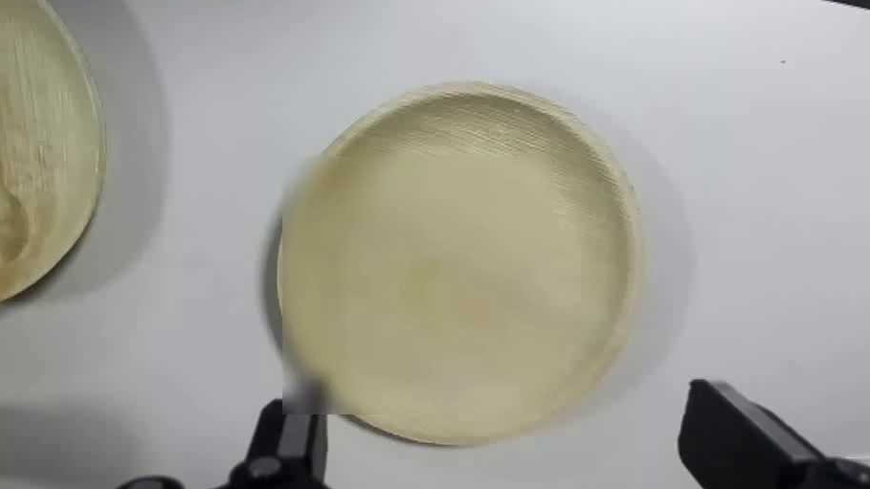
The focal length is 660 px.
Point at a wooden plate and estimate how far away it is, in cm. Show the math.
Pixel: (460, 241)
Edge pixels: (281, 246), (640, 281)
Apparent size = √((640 - 281)² + (281 - 246)²) = 361 px
Physical size ≈ 24.1 cm
Depth = focal length · physical size / apparent size = 660 · 24.1 / 361 = 44.1 cm
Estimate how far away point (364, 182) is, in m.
0.442
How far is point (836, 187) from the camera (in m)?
0.443
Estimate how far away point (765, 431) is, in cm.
12.7
